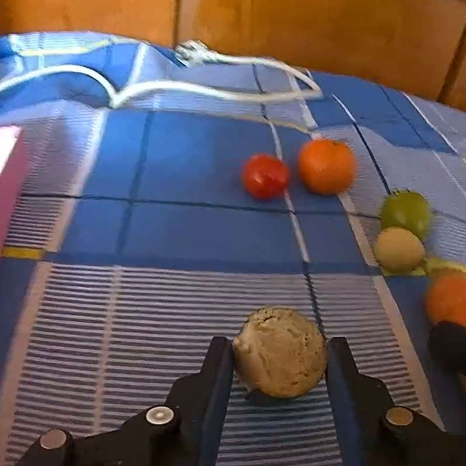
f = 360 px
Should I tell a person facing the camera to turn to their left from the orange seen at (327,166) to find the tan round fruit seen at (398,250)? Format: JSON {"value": "yes"}
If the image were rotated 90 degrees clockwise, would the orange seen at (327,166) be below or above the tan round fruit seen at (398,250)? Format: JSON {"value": "above"}
